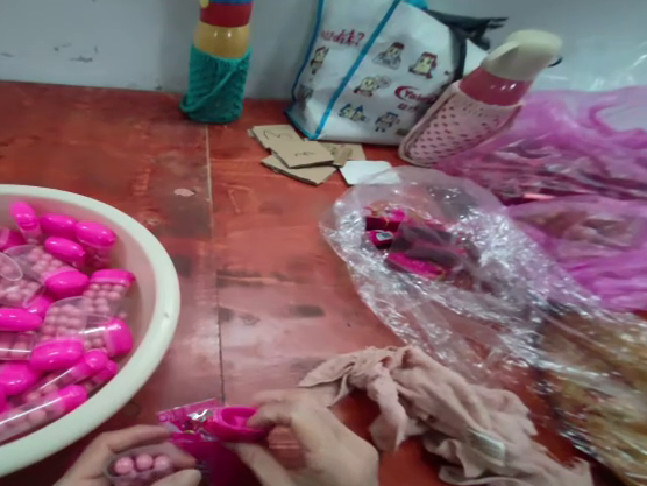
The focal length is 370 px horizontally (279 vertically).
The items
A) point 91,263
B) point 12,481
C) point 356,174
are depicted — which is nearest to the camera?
point 12,481

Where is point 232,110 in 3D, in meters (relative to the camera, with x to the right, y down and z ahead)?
(-0.148, -0.279, 0.609)

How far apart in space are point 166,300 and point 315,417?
13.4cm

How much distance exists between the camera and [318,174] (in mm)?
572

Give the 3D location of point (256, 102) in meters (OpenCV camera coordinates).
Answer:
(-0.129, -0.338, 0.715)

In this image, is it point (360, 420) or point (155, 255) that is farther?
point (360, 420)

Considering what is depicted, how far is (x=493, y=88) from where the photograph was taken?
59.6 cm

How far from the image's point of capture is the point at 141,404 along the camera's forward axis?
0.252 meters

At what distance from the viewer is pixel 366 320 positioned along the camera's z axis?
0.401 meters

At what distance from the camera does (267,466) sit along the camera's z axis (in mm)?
191

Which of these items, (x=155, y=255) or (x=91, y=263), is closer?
(x=155, y=255)

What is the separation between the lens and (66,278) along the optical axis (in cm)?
25.2

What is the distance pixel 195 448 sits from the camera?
0.790 feet

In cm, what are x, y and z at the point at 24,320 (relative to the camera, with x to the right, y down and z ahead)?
(-20.2, 6.9, 19.9)

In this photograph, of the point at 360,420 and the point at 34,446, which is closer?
the point at 34,446

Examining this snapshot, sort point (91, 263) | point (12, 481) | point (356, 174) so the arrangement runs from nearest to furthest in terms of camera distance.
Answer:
point (12, 481) < point (91, 263) < point (356, 174)

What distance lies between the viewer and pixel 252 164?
0.557 metres

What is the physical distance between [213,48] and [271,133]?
168 millimetres

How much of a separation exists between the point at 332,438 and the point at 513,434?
0.181 m

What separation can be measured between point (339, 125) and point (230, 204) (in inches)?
10.79

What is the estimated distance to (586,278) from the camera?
42.4cm

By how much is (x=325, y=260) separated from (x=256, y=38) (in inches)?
20.50

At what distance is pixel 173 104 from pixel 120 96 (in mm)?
93
